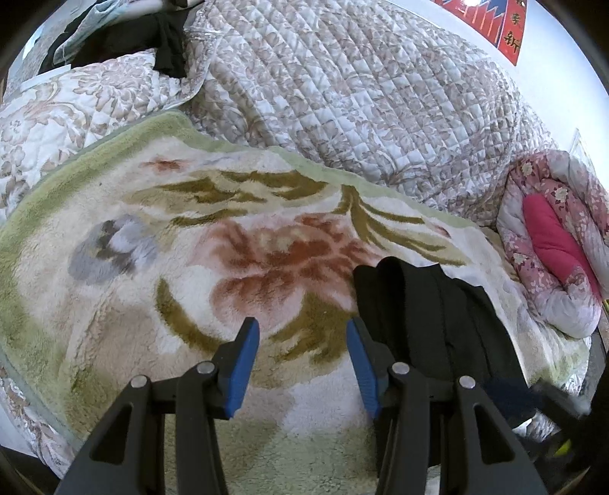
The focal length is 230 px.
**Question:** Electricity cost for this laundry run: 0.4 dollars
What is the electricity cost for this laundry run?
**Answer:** 0.4 dollars

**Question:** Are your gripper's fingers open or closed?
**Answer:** The gripper's fingers are open, with a gap between them.

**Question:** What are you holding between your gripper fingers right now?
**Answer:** You are not holding anything between your fingers.

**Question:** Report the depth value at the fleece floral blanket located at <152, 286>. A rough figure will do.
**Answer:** 15cm

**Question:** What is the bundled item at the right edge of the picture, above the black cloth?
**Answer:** A pink and white floral quilt

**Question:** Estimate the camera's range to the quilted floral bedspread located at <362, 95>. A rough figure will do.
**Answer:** 39cm

